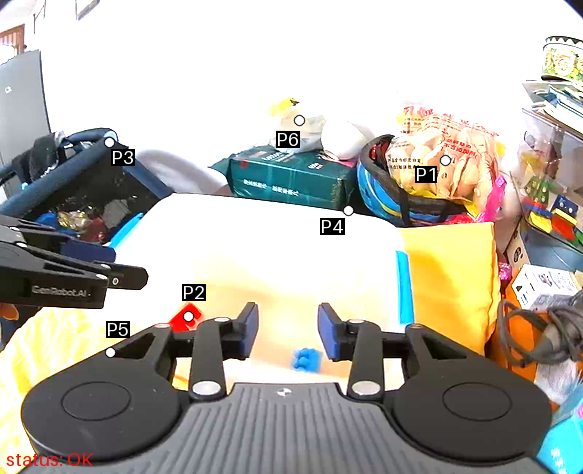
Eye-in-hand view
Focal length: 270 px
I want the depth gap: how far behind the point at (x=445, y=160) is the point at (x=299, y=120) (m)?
0.159 m
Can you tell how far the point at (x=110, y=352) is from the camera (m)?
0.064 m
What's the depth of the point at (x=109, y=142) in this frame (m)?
0.617 m
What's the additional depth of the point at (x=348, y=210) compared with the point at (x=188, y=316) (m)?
0.238 m
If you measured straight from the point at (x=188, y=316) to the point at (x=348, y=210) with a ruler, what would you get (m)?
0.374 m
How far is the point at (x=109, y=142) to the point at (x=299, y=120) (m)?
0.550 m
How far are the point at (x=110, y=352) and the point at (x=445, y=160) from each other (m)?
0.492 m
